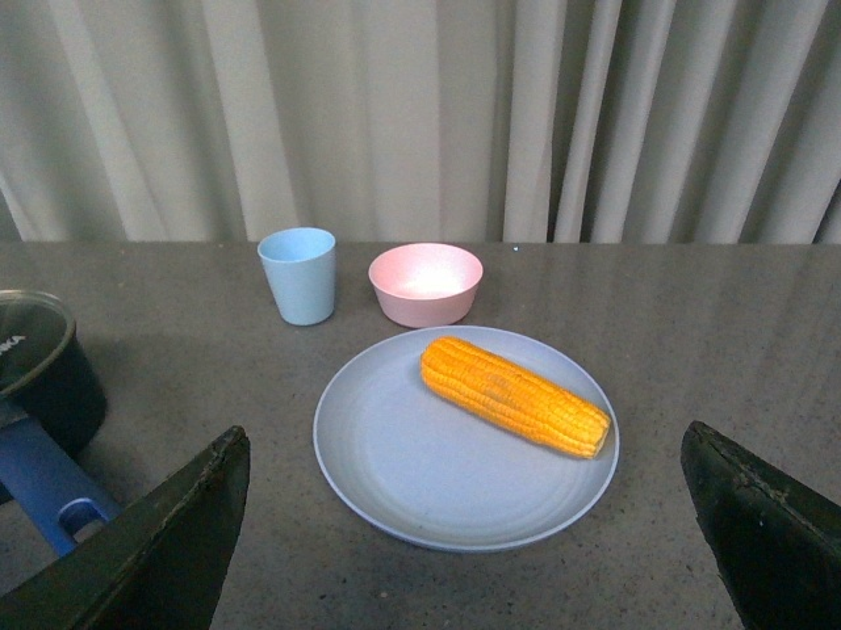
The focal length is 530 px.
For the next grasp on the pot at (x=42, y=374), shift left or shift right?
left

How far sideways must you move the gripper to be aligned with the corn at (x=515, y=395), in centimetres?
6.2cm to the right

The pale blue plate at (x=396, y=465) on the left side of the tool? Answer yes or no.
yes

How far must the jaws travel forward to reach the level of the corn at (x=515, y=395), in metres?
approximately 0.233m

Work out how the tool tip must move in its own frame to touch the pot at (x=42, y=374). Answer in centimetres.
27.5cm to the left / 14.6cm down / 22.1cm forward

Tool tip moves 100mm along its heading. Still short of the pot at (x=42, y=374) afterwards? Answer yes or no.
yes

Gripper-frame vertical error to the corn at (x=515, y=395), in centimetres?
17.3cm down

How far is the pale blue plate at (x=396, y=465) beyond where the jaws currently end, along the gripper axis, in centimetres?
approximately 20.5cm

